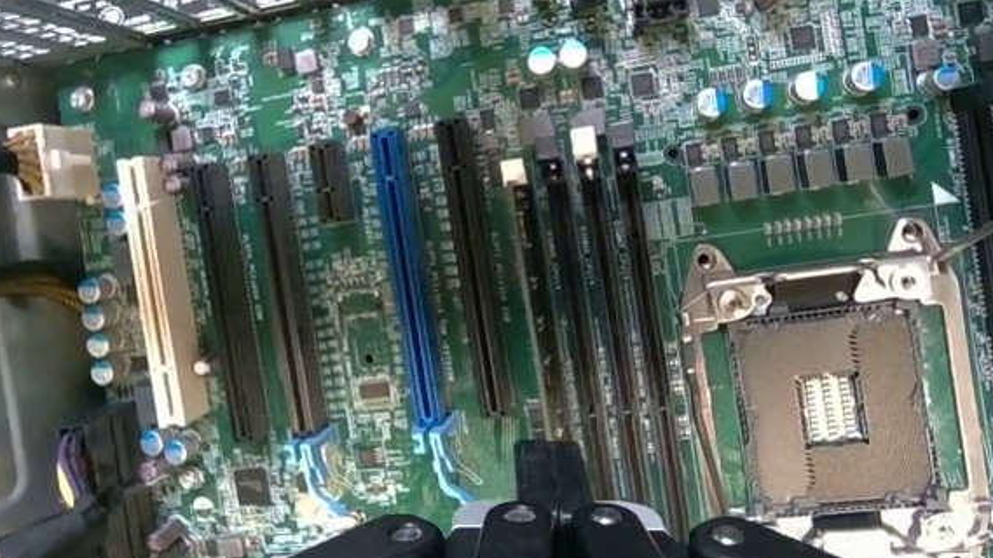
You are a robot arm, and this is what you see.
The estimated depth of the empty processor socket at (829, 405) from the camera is 7.8 inches.
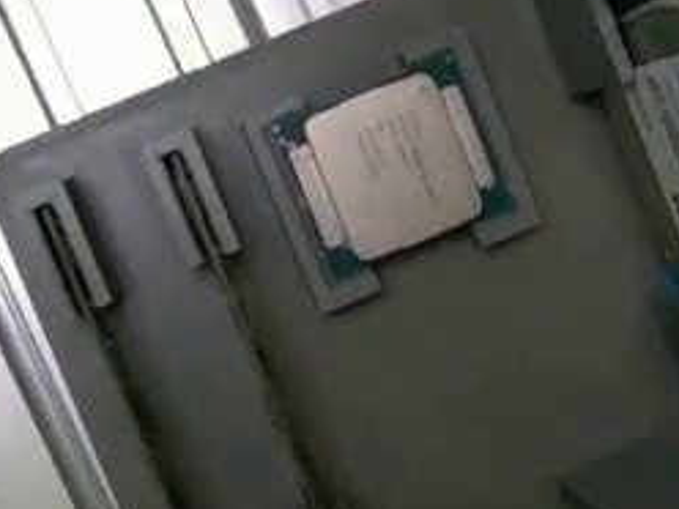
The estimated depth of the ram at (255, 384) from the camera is 11.8 inches.
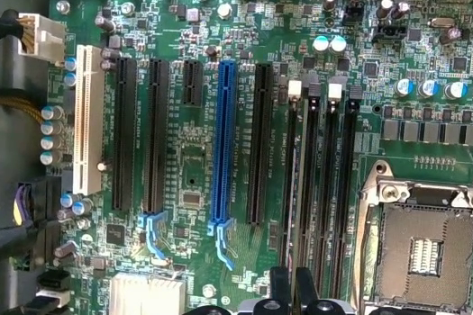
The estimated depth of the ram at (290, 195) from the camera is 8.0 inches.
